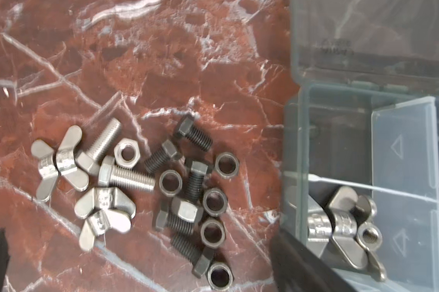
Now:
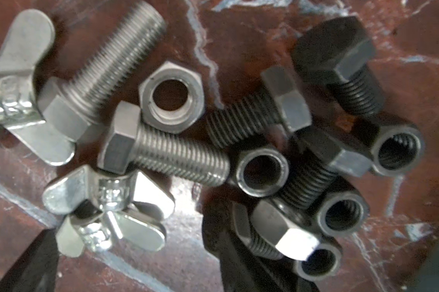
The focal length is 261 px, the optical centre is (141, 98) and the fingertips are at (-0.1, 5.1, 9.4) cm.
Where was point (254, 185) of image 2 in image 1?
[169, 189]
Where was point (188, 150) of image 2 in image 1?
[136, 175]
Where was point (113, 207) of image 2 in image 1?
[105, 205]
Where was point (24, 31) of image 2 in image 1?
[71, 134]
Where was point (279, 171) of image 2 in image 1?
[178, 181]
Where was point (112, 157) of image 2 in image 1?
[103, 179]
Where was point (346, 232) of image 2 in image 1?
[222, 213]
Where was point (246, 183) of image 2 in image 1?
[165, 189]
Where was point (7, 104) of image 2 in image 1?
[63, 162]
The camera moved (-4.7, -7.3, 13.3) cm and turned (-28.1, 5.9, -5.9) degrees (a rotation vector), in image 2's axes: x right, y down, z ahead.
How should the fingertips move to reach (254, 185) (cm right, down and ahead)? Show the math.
In image 1: (169, 189)
Lens distortion: small
Corrected for the turn = (169, 189) rotated by (28.1, -5.9, 5.9) degrees = (138, 58)
Parallax in y = 58 - 185 = -127 px
Pixels from centre = 58 - 98 = -40 px
Depth = (focal length * move down - pixels from centre * move ahead) / parallax = (261 * (-7.3) - (-40) * 13.3) / (-127) = (-1905.3 - (-532)) / (-127) = -1373.3 / (-127) = 10.8 cm
Right of the camera ~ 4.8 cm
Down from the camera ~ 3.4 cm
From the fingertips = (right, down, depth) - fingertips = (4.8, 3.4, 10.8) - (-0.1, 5.1, 9.4) = (4.9, -1.7, 1.4) cm
Between the fingers? no
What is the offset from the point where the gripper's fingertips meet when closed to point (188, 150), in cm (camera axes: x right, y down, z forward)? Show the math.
In image 1: (136, 175)
Lens distortion: small
Corrected for the turn = (136, 175) rotated by (28.1, -5.9, 5.9) degrees = (108, 42)
Parallax in y = 42 - 150 = -108 px
Pixels from centre = 42 - 98 = -56 px
Depth = (focal length * move down - pixels from centre * move ahead) / parallax = (261 * (-7.3) - (-56) * 13.3) / (-108) = (-1905.3 - (-744.8)) / (-108) = -1160.5 / (-108) = 10.7 cm
Right of the camera ~ 2.0 cm
Down from the camera ~ 2.0 cm
From the fingertips = (right, down, depth) - fingertips = (2.0, 2.0, 10.7) - (-0.1, 5.1, 9.4) = (2.1, -3.1, 1.3) cm
Between the fingers? no
